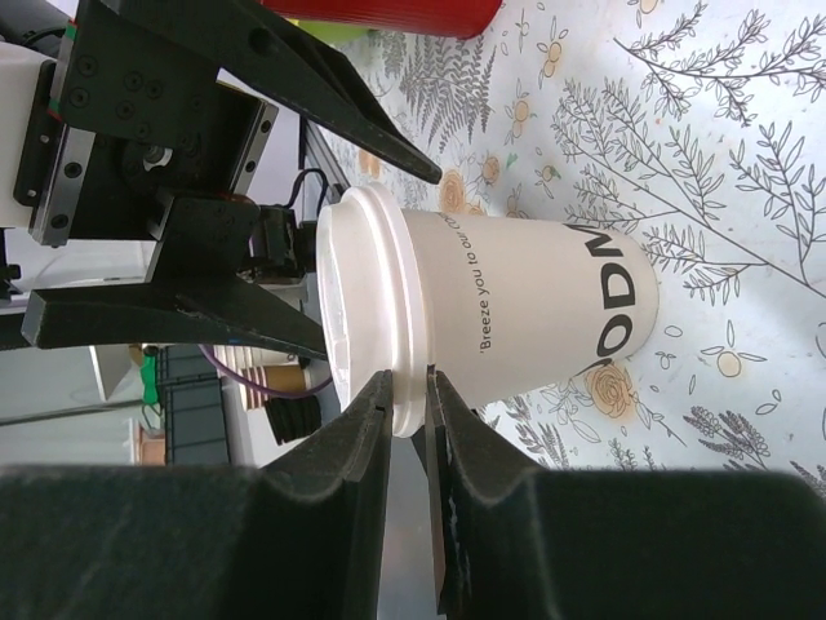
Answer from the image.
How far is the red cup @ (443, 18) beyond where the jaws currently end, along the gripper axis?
approx. 24.1 centimetres
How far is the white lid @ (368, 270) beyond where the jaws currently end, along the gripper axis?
approx. 2.8 centimetres
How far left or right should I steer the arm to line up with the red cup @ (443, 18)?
1.8 centimetres to the right
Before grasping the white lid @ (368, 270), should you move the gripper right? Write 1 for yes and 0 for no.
0
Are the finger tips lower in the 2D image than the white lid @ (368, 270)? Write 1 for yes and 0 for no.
1
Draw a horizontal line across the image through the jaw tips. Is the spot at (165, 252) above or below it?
above
